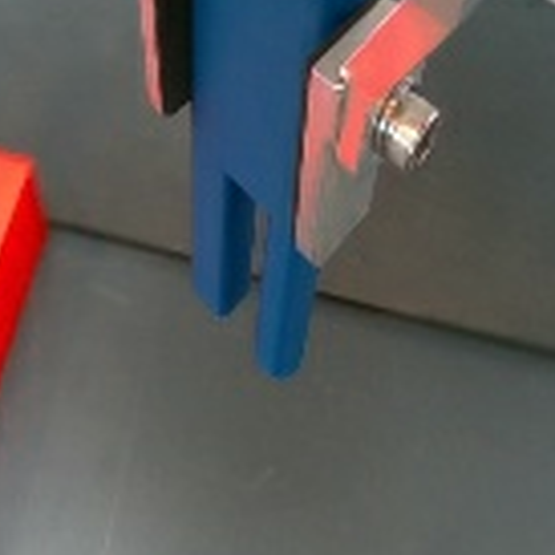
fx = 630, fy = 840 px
Q: Which one's further back, the point at 269,322 or the point at 164,180?
A: point at 164,180
Q: Work out how far the point at 265,399 is from the camera's viewpoint. Give it in mm. Just the number.
A: 357
Q: What's the depth to the point at 455,38 in mm? Just the number.
A: 353
